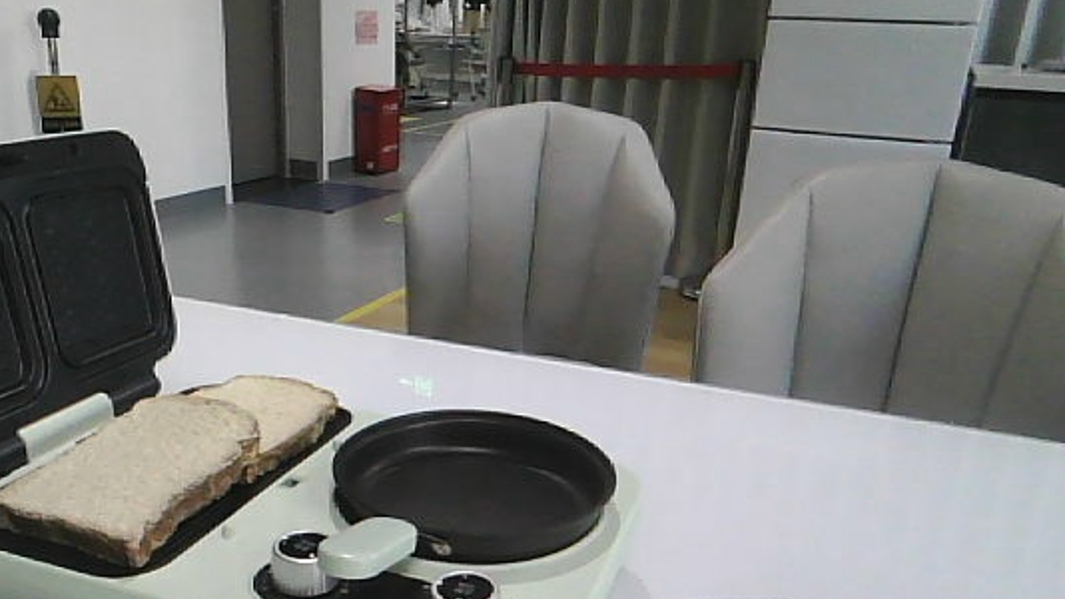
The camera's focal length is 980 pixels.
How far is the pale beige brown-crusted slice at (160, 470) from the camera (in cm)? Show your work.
Actual span ≈ 13.1 cm
Opposite edges: (50, 540), (250, 415)
Span in the image = sqrt((250 - 50)^2 + (540 - 415)^2) = 236 px
Depth = focal length * actual span / span in the image = 980 * 13.1 / 236 = 54.4 cm
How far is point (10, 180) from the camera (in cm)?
59.4
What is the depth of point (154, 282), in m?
0.718
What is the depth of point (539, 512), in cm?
56.1
